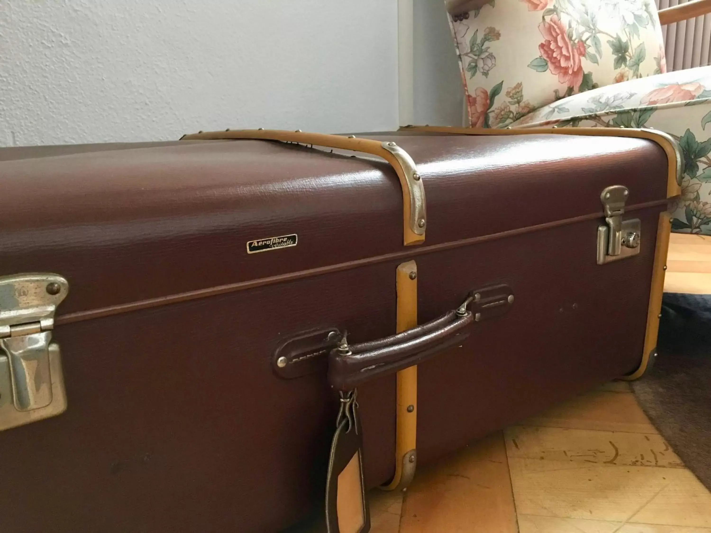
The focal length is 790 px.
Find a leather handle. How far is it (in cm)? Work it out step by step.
Position in the image: (397, 350)
Opposite edges: (328, 376), (473, 320)
Size in pixels = √((473 − 328)² + (376 − 320)²) = 155 px
True size ≈ 12.3 cm
Depth = focal length × true size ÷ size in pixels = 790 × 12.3 ÷ 155 = 62.7 cm
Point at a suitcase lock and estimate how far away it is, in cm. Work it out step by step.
Position in the image: (617, 227)
Opposite edges: (616, 185), (617, 259)
Size in pixels = √((617 − 616)² + (259 − 185)²) = 74 px
True size ≈ 7.6 cm
Depth = focal length × true size ÷ size in pixels = 790 × 7.6 ÷ 74 = 81.1 cm
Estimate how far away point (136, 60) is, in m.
1.051
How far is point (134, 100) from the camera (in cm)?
105.9
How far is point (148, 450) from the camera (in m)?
0.561
